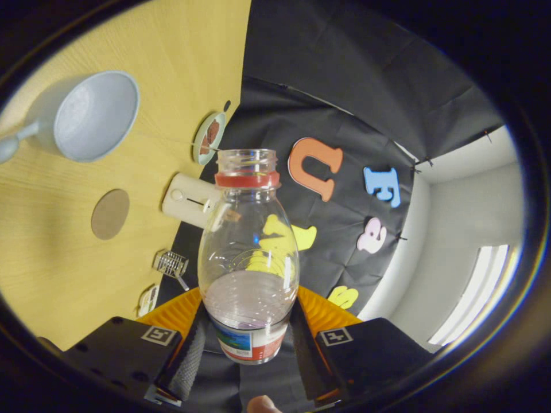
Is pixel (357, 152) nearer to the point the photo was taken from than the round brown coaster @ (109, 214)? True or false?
false
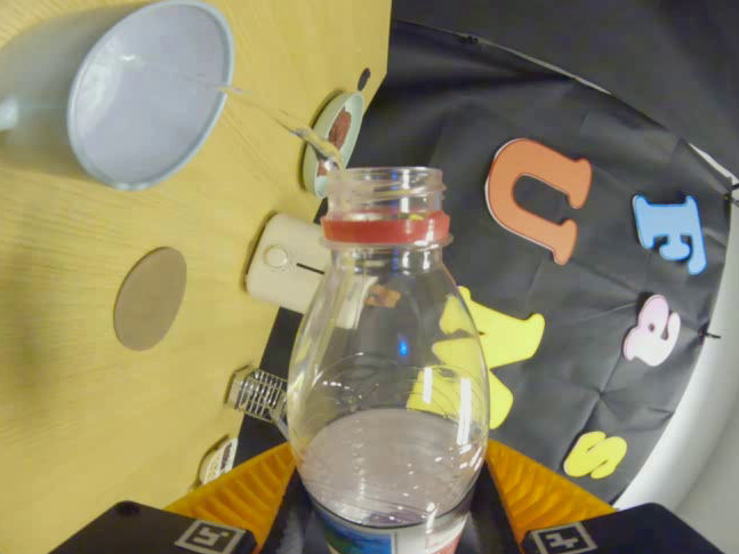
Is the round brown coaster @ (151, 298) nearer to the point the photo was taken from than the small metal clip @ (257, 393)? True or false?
true
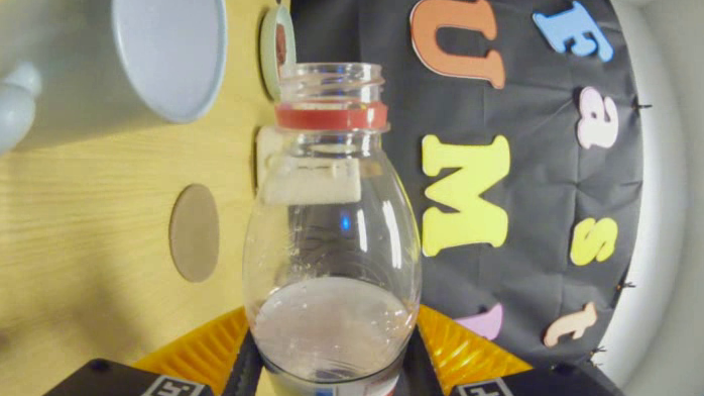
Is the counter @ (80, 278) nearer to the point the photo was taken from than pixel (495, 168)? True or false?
true
